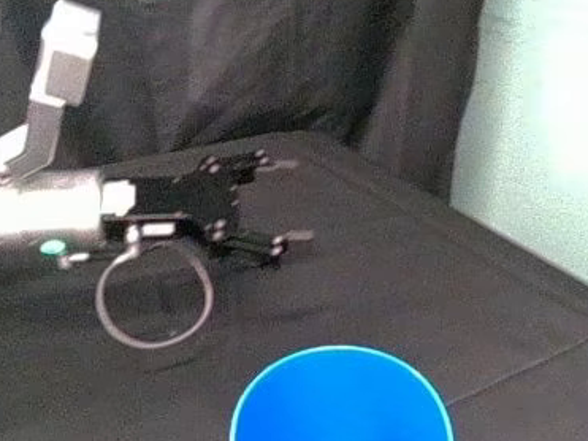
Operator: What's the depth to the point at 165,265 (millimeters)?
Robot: 615 millimeters
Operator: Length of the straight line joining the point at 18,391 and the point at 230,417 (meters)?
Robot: 0.166 meters
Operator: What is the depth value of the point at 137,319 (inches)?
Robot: 21.1 inches
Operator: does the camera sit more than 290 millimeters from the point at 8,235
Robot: Yes
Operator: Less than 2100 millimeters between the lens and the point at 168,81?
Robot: Yes
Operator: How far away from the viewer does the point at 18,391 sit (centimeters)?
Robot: 45.8 centimeters
